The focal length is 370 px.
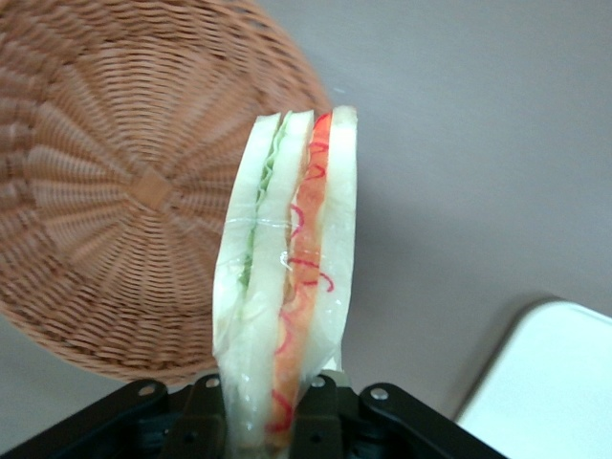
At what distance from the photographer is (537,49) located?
25.9 cm

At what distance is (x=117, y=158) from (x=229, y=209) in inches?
7.70

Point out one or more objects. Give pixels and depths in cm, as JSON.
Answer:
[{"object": "tray", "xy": [555, 382], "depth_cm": 31.8}, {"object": "sandwich", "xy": [286, 287], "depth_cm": 12.0}, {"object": "basket", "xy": [116, 190], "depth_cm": 29.3}]

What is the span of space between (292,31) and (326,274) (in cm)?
21.6

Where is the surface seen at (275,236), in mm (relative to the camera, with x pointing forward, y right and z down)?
(129, -11, 1)

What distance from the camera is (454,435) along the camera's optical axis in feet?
0.301

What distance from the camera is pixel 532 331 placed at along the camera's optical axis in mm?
307

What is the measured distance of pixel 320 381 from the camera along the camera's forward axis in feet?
0.384

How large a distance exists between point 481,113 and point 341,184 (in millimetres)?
186

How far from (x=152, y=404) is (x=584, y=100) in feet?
1.063

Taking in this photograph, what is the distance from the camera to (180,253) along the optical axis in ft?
0.991

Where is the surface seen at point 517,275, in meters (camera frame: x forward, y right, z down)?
(0.300, 0.170, 0.034)

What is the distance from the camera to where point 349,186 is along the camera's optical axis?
142mm

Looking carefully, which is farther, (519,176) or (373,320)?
(373,320)

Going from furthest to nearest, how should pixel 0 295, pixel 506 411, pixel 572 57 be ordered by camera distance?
pixel 506 411 > pixel 0 295 > pixel 572 57

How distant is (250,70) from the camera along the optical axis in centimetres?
25.8

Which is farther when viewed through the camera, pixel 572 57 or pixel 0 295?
pixel 0 295

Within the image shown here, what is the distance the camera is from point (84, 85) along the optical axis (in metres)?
0.275
